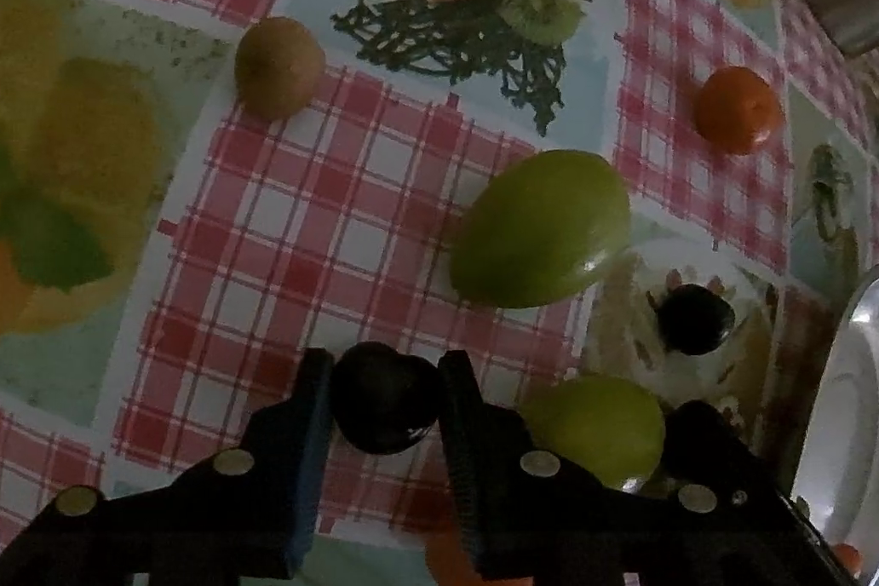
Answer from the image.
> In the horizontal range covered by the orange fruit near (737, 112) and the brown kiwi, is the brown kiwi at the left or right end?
left
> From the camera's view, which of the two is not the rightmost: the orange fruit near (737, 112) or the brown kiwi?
the brown kiwi
